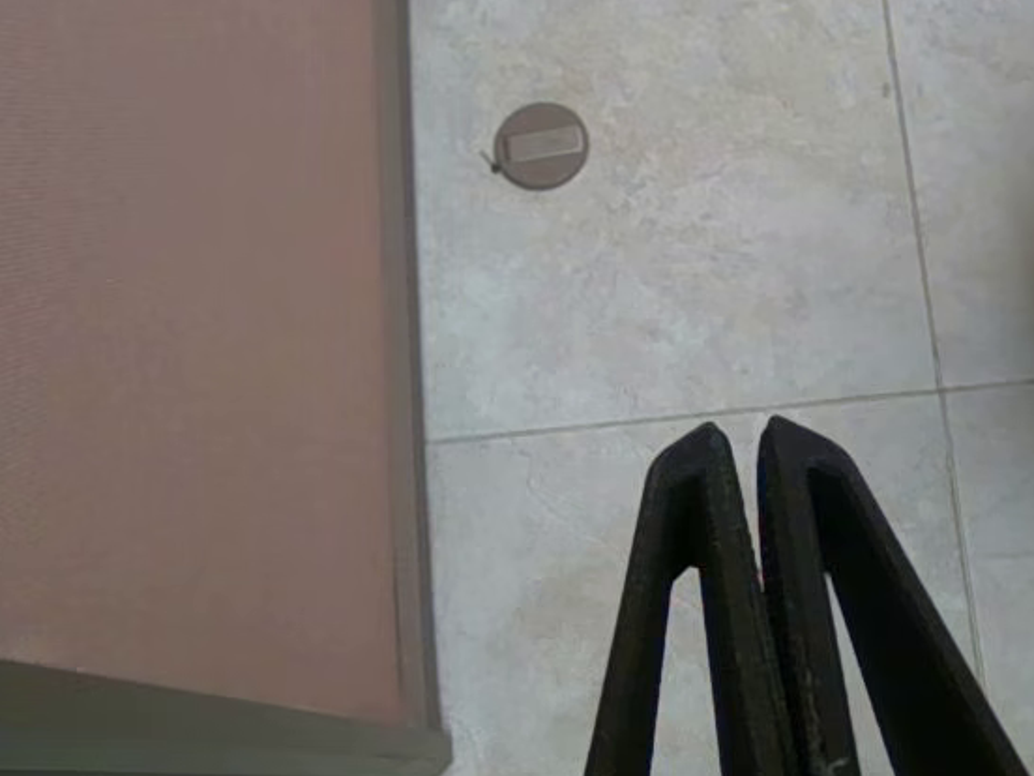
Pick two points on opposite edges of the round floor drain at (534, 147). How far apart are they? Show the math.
True span: about 5.8 cm
Endpoints: (495, 147), (587, 147)
Apparent span = 587 - 495 = 92 px
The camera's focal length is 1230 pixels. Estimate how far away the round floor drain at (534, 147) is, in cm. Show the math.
Depth = focal length * true span / apparent span = 1230 * 5.8 / 92 = 77.5 cm
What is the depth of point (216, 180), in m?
0.46
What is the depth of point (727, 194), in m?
0.74
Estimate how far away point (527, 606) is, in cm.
70.4
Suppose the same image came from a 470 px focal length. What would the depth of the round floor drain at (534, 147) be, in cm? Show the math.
Depth = focal length * true span / apparent span = 470 * 5.8 / 92 = 29.6 cm
